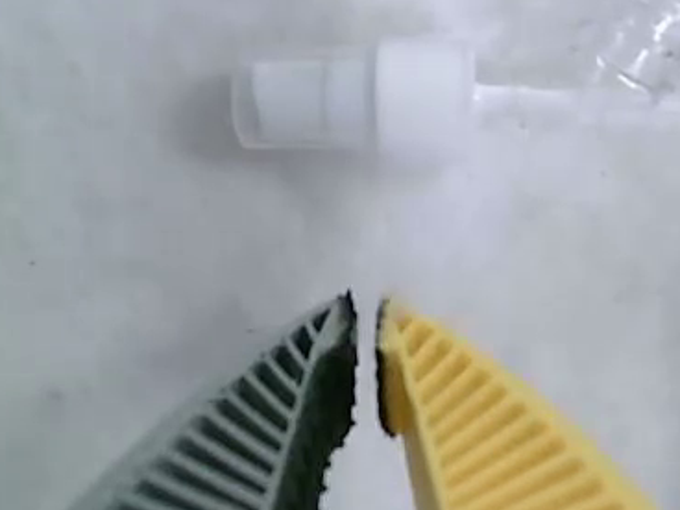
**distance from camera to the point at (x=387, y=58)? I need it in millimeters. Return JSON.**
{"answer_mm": 136}

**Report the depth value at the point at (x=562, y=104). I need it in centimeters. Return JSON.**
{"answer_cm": 15.0}

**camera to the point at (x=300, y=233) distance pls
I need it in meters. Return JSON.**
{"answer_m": 0.155}

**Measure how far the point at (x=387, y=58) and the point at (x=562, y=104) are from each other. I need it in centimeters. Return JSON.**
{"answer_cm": 3.6}

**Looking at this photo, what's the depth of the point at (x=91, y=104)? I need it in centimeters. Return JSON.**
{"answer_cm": 15.6}

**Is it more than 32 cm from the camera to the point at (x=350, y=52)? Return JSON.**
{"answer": false}

